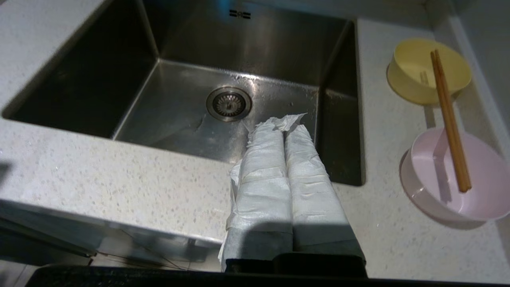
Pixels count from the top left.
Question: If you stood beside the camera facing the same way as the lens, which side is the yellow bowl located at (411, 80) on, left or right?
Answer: right

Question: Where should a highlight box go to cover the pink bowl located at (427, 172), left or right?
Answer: right

